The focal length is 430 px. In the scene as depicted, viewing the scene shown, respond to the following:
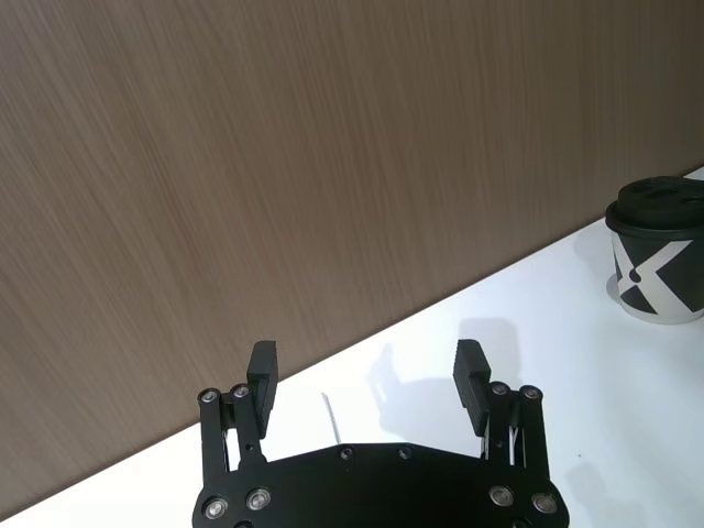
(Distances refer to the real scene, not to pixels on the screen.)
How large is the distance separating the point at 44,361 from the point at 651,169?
73.9cm

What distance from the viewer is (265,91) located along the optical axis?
13.79 inches

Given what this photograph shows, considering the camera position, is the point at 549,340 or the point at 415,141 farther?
the point at 415,141

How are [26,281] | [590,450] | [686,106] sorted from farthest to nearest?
[686,106] → [26,281] → [590,450]

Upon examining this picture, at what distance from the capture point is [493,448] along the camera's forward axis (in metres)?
0.141

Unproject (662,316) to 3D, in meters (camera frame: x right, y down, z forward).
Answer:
(0.267, 0.043, 0.367)

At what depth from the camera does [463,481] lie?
4.51 inches

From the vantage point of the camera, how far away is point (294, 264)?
406 millimetres

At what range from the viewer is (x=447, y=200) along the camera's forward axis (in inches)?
18.13

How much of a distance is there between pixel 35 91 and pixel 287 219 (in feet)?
0.658

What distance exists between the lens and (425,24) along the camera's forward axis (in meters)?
0.391

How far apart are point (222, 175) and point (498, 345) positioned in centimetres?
28.9

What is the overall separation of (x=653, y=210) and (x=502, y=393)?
26.7 centimetres

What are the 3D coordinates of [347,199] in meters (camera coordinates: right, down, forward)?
(-0.004, -0.063, 0.410)

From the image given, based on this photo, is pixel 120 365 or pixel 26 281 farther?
pixel 120 365

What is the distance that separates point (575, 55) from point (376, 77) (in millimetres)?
253

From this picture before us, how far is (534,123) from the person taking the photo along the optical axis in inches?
18.90

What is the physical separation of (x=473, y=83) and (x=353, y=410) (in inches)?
13.22

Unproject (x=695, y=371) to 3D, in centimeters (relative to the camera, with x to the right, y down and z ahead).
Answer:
(25.9, 7.9, 32.1)

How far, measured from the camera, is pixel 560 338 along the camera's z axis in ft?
1.280

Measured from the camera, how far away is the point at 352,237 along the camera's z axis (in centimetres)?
42.5

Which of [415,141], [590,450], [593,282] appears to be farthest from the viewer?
[593,282]

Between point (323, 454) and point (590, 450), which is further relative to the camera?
point (590, 450)
